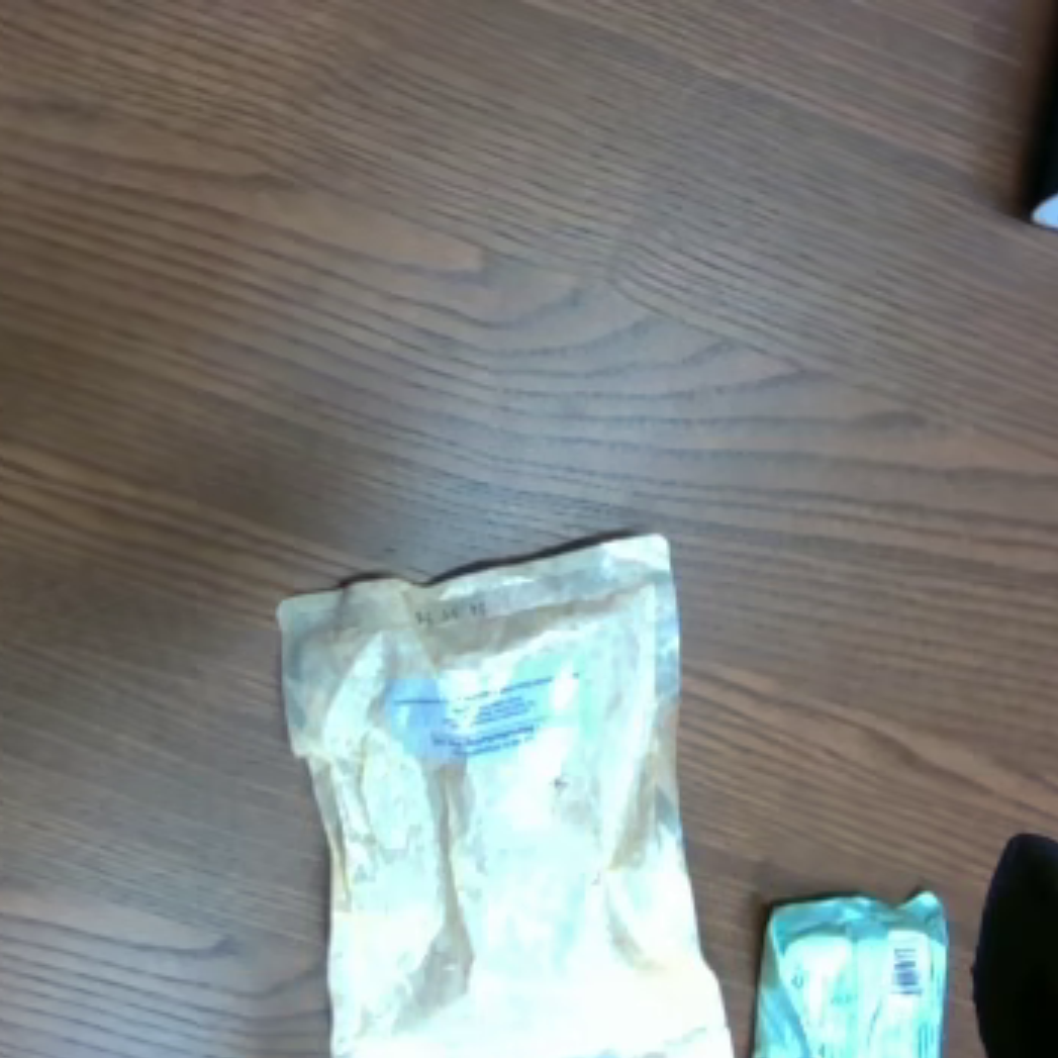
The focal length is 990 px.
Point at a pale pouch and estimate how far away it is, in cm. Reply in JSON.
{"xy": [483, 686], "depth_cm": 35.8}
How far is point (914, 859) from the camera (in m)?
0.41
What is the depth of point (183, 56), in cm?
34.9
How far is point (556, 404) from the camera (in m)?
0.38
